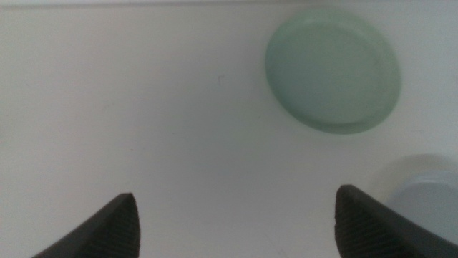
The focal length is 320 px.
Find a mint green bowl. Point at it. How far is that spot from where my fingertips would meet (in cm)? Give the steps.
Where the fingertips would meet: pixel (239, 213), depth ~ 11.9 cm
Mint green bowl: pixel (333, 74), depth ~ 45.3 cm
Ahead = object depth - fingertip depth = 45.3 - 11.9 = 33.4 cm
Right of the fingertips ~ 14.2 cm
Down from the fingertips ~ -10.7 cm
Total distance = sqrt(ahead**2 + right**2 + down**2) = sqrt(33.4**2 + 14.2**2 + (-10.7)**2) = 37.8 cm
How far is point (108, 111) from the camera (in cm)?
40.6
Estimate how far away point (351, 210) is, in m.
0.104
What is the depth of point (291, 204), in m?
0.389
